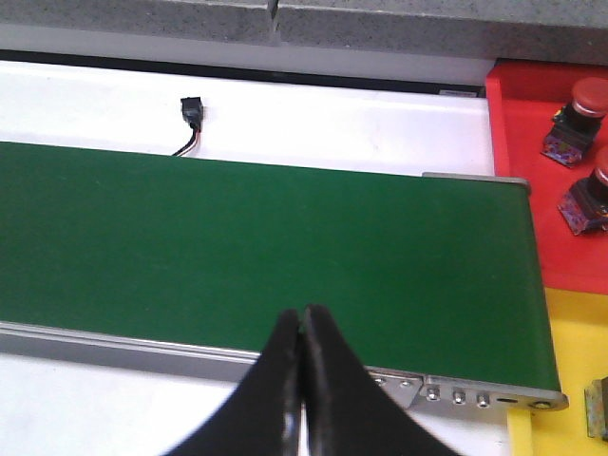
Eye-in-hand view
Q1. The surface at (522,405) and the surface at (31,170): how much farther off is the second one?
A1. Roughly 95 mm.

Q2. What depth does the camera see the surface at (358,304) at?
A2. It's roughly 297 mm from the lens.

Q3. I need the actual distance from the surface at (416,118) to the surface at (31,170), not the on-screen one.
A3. It's about 353 mm.

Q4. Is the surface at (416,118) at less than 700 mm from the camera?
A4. Yes.

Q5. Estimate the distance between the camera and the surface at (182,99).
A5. I'd say 489 mm.

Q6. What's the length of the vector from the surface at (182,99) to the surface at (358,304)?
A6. Somewhere around 307 mm.

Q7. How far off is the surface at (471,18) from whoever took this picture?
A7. Somewhere near 417 mm.

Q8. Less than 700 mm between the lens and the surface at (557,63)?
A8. Yes.

